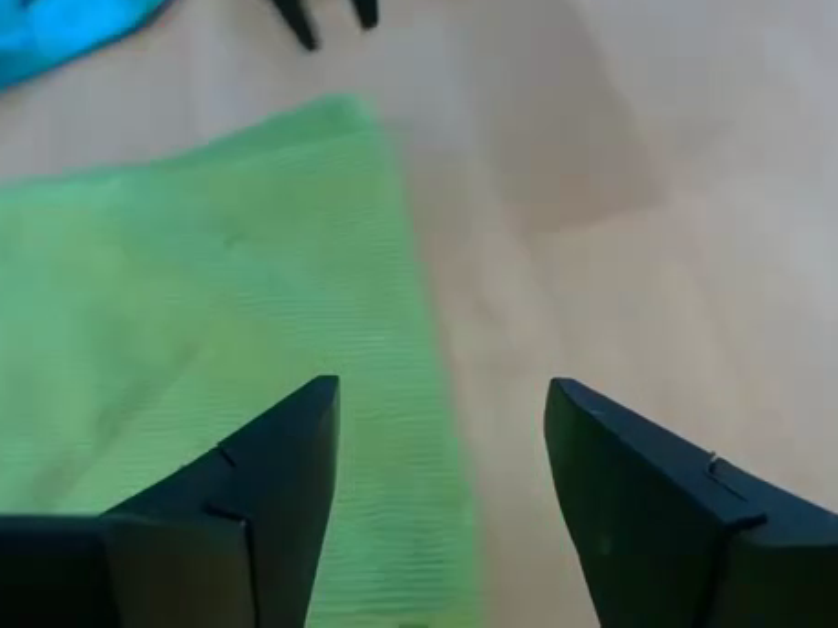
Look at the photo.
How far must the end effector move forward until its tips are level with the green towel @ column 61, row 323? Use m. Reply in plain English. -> Counting only the direction the gripper points, the green towel @ column 61, row 323 is ahead of the jaw tips by 0.078 m.
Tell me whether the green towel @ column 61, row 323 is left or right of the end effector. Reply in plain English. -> Relative to my fingers, the green towel @ column 61, row 323 is on my left.
